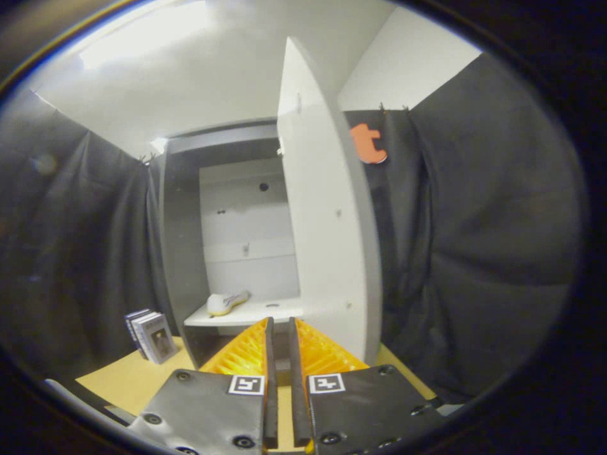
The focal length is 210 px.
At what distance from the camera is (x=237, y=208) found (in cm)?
75.2

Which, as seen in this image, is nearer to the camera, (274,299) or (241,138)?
(241,138)

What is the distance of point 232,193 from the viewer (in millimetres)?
757

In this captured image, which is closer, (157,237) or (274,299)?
(274,299)

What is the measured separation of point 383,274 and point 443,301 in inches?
13.33

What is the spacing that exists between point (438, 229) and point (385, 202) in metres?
0.282

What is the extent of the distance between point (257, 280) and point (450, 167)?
37.55 inches

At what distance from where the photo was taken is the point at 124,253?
2.613ft

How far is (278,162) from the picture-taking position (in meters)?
0.800

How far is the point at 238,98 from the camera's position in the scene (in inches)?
63.64

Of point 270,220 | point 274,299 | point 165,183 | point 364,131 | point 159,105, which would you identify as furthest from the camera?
point 159,105

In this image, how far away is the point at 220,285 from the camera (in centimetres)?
71.0

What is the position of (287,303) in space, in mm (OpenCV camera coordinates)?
(-44, 264, 592)

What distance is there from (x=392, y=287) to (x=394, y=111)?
40.57 inches

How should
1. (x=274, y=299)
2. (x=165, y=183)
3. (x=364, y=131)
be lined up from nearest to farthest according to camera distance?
(x=165, y=183)
(x=274, y=299)
(x=364, y=131)

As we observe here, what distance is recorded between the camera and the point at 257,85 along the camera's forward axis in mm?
1454

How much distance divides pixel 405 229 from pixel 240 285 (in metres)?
0.731

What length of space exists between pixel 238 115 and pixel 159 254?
5.904ft

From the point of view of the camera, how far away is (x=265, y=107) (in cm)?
185.0

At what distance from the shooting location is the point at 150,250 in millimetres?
993

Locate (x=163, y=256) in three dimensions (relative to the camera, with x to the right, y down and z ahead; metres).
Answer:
(-0.338, 0.078, 0.420)

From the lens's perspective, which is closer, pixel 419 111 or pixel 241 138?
pixel 241 138

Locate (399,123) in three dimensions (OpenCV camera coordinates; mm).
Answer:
(510, -614, 865)
